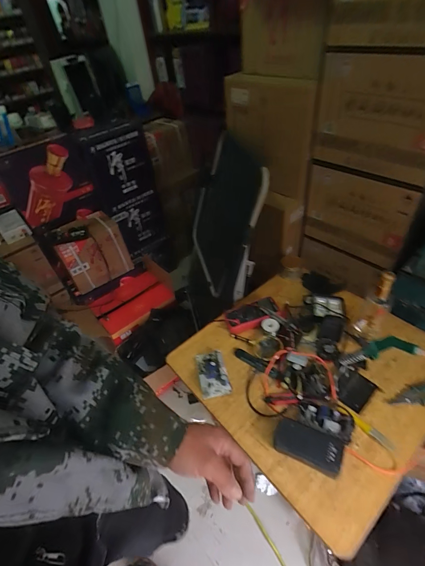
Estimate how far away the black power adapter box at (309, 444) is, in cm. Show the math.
Endpoints: (273, 432), (342, 461)
True size ≈ 18.1 cm
Apparent size = √((342 − 273)² + (461 − 432)²) = 75 px
Focal length ≈ 300 px
Distance from the camera = focal length × true size ÷ apparent size = 300 × 18.1 ÷ 75 = 72.4 cm
